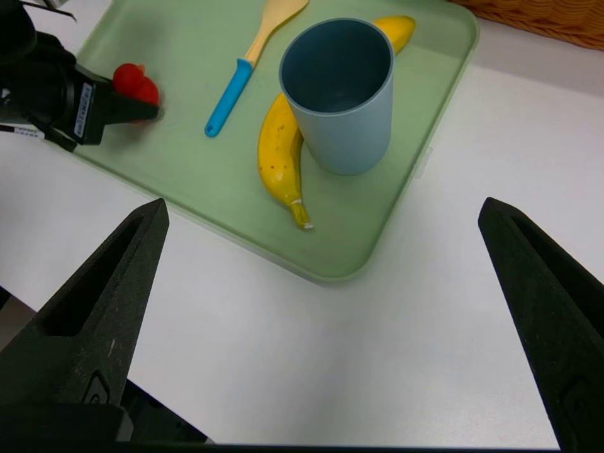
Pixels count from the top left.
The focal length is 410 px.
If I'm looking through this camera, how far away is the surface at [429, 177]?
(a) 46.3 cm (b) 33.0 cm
b
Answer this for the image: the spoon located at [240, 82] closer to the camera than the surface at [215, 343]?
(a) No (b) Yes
a
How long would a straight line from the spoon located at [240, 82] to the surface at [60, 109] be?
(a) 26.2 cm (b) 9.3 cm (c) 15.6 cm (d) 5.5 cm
c
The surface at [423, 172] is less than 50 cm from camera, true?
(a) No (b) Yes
b
